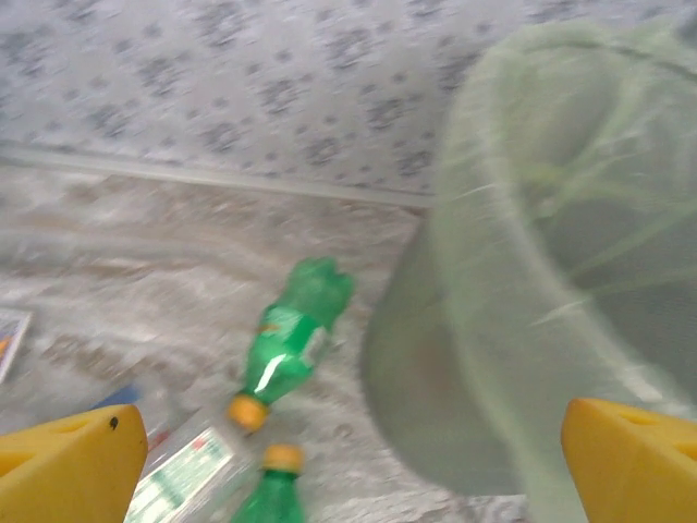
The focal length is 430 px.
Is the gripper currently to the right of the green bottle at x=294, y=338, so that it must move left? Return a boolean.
true
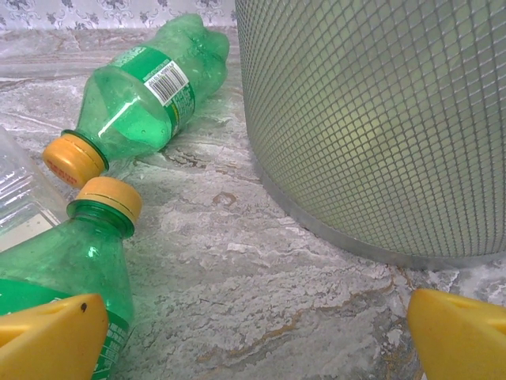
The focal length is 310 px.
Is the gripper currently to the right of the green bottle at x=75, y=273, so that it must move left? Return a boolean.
true
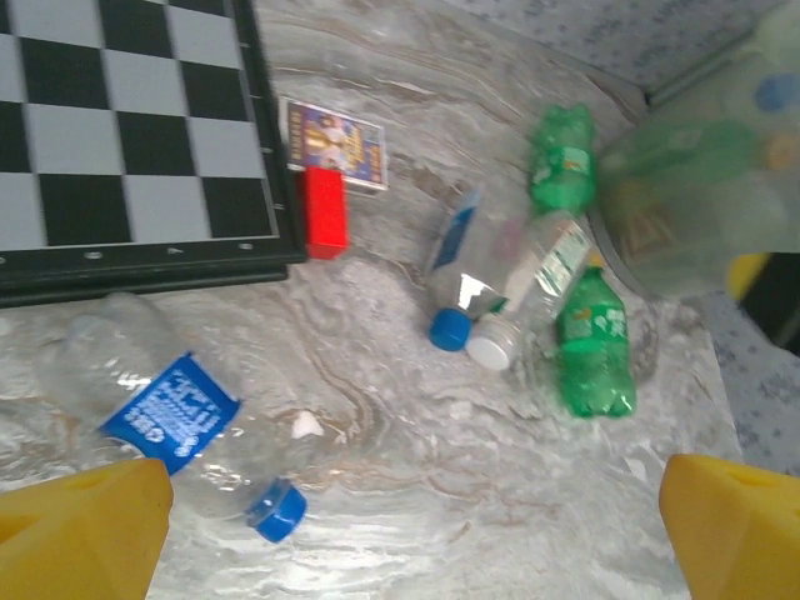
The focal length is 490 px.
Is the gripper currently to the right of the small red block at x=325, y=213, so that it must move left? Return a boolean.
true
